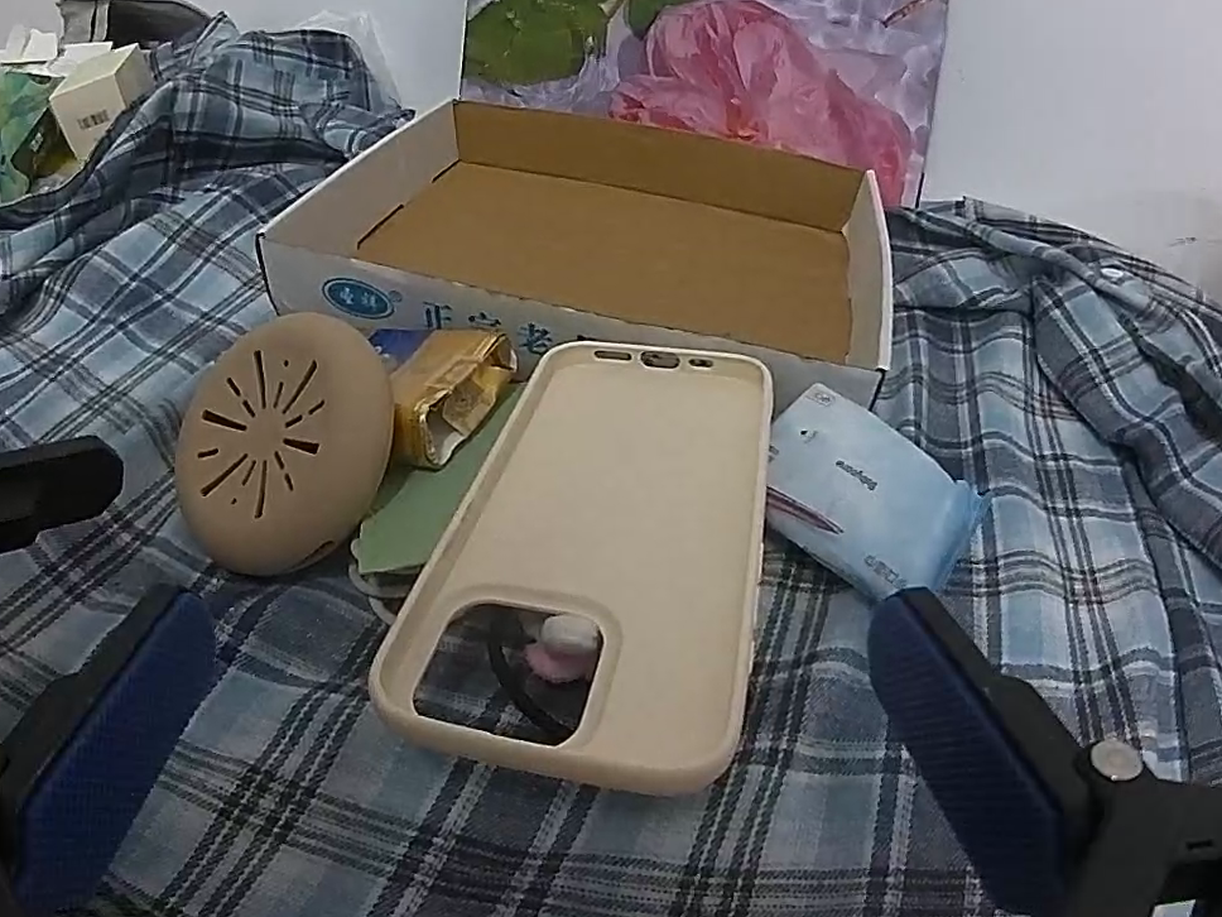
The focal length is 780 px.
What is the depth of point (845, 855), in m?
0.137
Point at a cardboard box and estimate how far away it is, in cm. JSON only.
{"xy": [107, 83], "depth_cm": 44.0}
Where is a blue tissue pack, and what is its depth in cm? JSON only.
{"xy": [857, 494], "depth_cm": 19.1}
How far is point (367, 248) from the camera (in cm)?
36.1
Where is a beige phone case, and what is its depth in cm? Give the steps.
Position in the image: (612, 505)
Edge pixels: (444, 536), (758, 584)
Size in the image = √((758 − 444)² + (584 − 536)²) = 318 px
True size ≈ 7.3 cm
Depth = focal length × true size ÷ size in the image = 780 × 7.3 ÷ 318 = 17.9 cm
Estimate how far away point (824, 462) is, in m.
0.203
